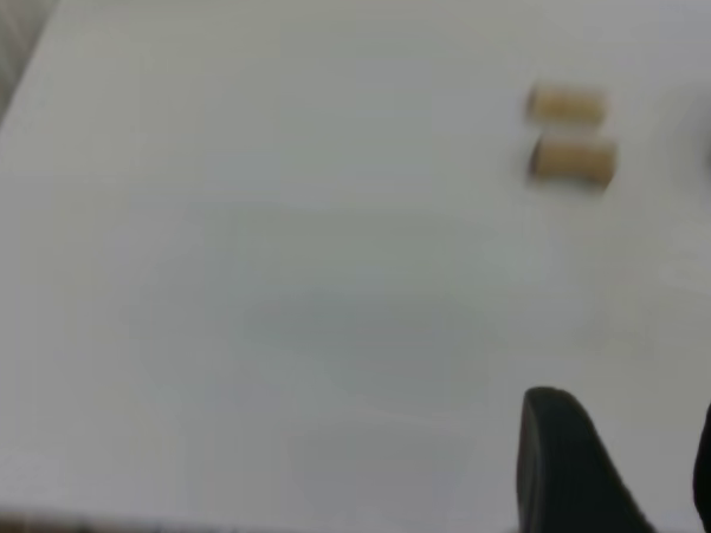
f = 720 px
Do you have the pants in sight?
Nope.

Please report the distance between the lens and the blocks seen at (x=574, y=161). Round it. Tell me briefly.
Close to 59 centimeters.

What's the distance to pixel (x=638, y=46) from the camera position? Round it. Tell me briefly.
68 centimeters, roughly.

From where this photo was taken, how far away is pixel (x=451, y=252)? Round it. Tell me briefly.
57 centimeters.

